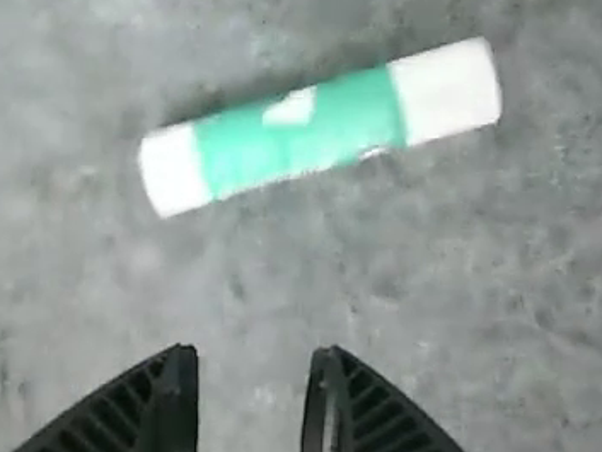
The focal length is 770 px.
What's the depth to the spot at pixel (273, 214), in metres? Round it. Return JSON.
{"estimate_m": 0.20}
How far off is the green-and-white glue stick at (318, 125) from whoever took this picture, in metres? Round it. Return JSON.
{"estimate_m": 0.18}
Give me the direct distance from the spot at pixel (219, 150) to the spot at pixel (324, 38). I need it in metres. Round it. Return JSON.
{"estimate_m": 0.04}
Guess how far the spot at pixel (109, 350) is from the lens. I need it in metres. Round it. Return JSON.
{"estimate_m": 0.21}
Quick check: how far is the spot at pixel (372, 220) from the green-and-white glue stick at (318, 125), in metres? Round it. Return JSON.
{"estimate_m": 0.03}
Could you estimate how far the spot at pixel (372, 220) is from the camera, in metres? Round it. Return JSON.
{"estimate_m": 0.20}
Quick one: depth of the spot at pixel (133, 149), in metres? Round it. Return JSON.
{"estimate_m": 0.20}
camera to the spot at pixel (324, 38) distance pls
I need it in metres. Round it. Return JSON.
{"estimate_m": 0.19}
